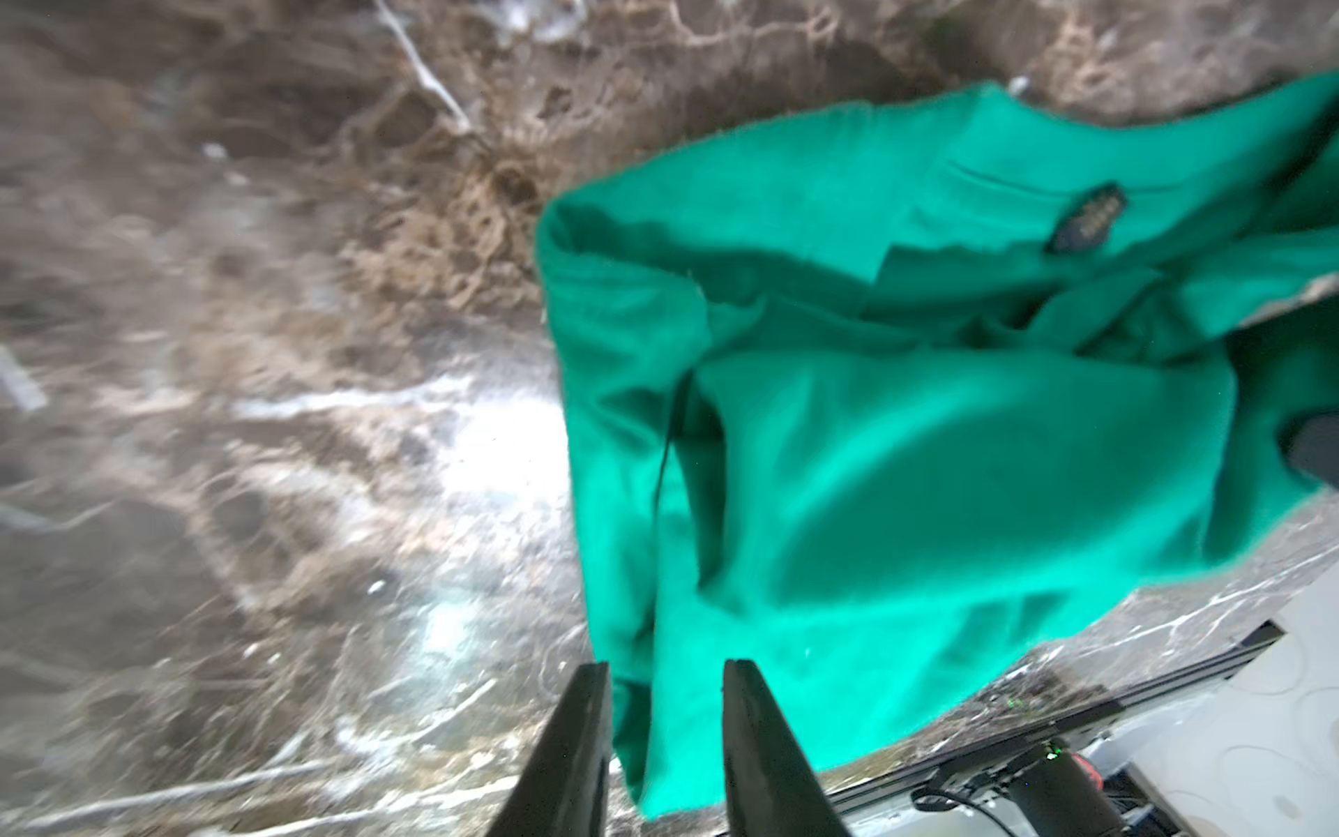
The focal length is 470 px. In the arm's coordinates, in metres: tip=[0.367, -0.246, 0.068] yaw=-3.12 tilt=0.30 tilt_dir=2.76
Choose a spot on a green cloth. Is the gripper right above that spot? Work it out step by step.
Green cloth: at (872, 303)
Spot straight below the gripper: (623, 532)
Offset right in the image ≈ 0.067 m
Offset up in the image ≈ 0.053 m
Image right, in the arm's axes = (cos(yaw), sin(yaw)) = (cos(-3.12), sin(-3.12)) = (-1.000, -0.022)
Image up, in the arm's axes = (-sin(yaw), cos(yaw)) = (0.022, -1.000)
Move = offset right * image right + offset up * image up = 0.067 * (-1.000, -0.022) + 0.053 * (0.022, -1.000) = (-0.066, -0.054) m
Goal = tip + move = (0.367, -0.246) + (-0.066, -0.054) = (0.301, -0.300) m
Distance to move = sqrt((-0.066)^2 + (-0.054)^2) = 0.085 m
Lined up (within 0.02 m)? 0.085 >= 0.02, so no
